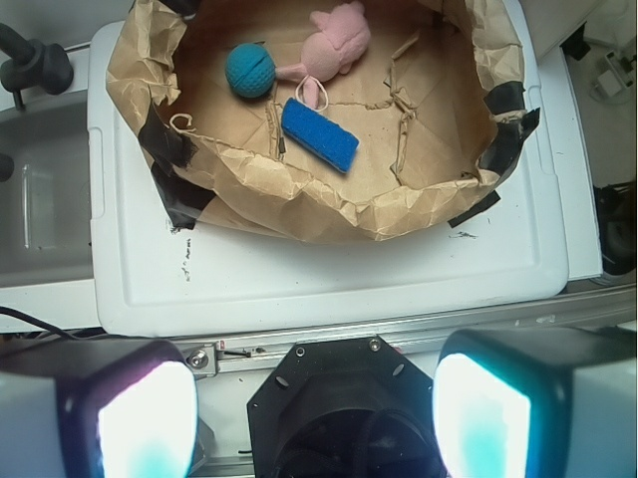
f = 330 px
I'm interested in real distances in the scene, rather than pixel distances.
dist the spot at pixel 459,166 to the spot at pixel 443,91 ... 7.2 centimeters.
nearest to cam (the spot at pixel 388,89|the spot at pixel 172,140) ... The spot at pixel 172,140.
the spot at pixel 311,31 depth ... 30.4 centimeters.
